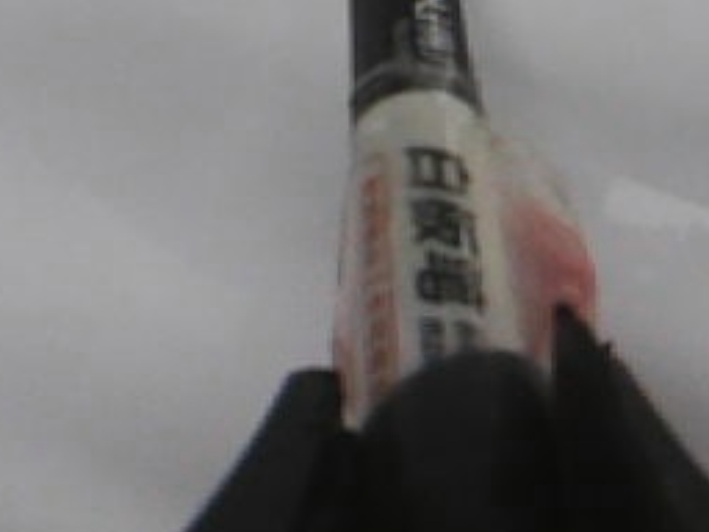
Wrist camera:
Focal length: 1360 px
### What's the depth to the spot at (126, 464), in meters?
0.309

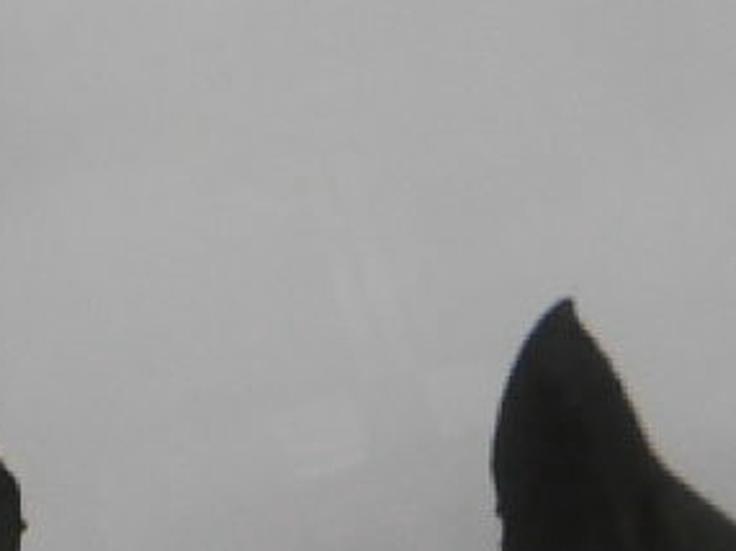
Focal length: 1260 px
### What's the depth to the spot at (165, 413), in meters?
0.400

